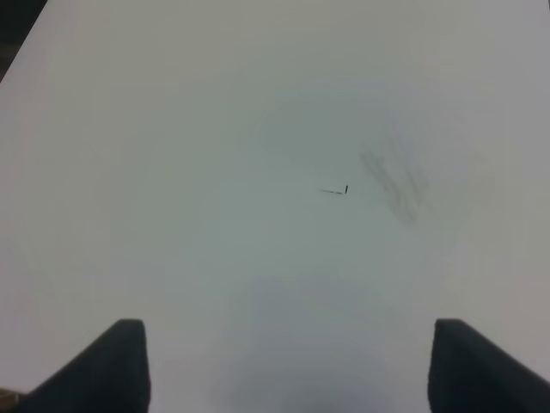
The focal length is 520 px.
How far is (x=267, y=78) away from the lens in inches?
17.90

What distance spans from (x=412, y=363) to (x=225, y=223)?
162 mm

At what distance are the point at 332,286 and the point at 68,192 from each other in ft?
0.70

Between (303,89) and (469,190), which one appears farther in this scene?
(303,89)

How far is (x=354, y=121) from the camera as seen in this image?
1.422 feet

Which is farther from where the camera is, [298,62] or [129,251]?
[298,62]

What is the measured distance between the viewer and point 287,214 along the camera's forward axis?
1.293 feet

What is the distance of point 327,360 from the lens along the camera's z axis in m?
0.34

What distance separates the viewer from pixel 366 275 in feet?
1.22

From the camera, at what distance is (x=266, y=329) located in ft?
1.16

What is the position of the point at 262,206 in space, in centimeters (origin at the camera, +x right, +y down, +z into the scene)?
(-0.9, 0.2, 39.7)

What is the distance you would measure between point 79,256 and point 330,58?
267 millimetres

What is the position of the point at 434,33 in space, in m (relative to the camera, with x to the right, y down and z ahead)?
(0.145, -0.153, 0.477)

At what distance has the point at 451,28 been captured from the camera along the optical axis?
0.48 m

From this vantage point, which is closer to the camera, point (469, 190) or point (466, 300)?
point (466, 300)

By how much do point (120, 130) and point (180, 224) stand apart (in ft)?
0.33

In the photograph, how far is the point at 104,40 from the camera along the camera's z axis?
0.47m

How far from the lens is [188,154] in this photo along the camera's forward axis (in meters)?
0.42

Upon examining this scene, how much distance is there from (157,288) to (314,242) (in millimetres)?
116

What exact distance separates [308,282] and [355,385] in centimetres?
7.4

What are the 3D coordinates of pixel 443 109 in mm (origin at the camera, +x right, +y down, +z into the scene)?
(141, -78, 438)

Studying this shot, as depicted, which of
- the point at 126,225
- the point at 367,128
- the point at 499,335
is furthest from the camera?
the point at 367,128

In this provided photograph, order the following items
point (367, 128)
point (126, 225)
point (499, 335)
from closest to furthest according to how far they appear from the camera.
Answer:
point (499, 335) < point (126, 225) < point (367, 128)
